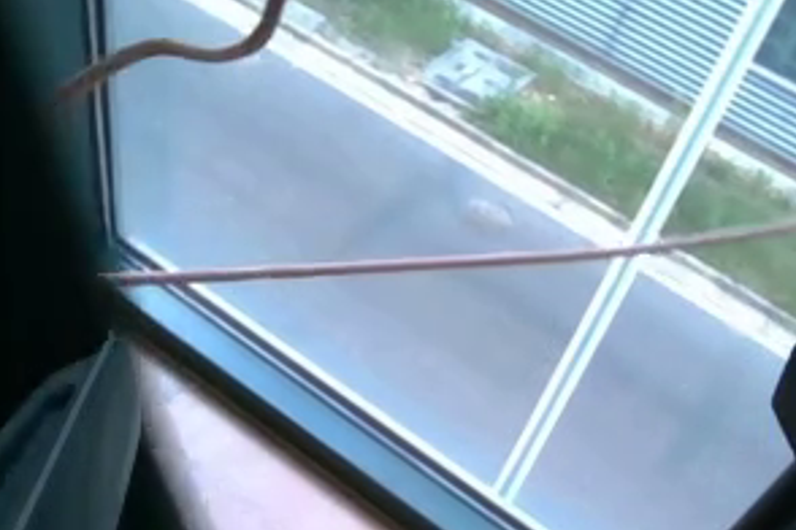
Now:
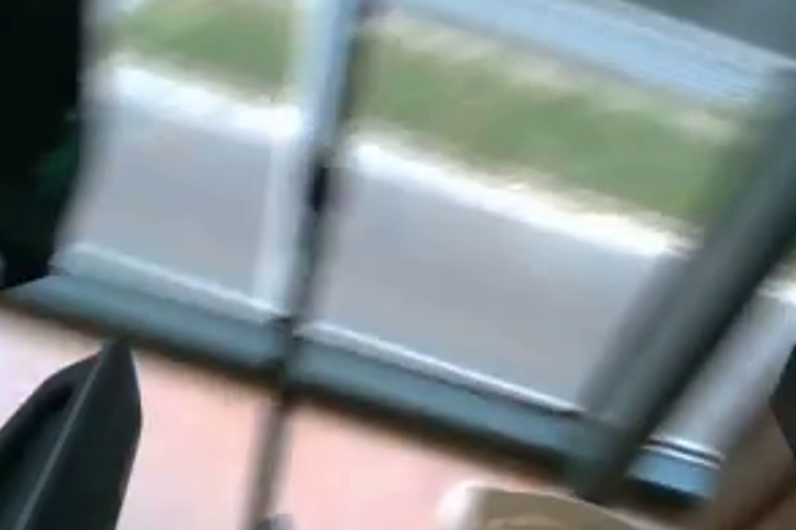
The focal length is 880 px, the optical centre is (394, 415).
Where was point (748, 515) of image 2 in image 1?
out of view
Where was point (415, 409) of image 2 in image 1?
out of view
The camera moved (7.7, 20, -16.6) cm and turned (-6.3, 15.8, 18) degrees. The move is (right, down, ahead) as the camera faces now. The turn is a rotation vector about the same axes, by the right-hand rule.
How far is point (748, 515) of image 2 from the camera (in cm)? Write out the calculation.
Same point in image 1: out of view, so can't triangulate
Depth by eye ~ 134.1 cm
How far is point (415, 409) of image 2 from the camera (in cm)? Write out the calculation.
Same point in image 1: out of view, so can't triangulate
Depth by eye ~ 151.7 cm
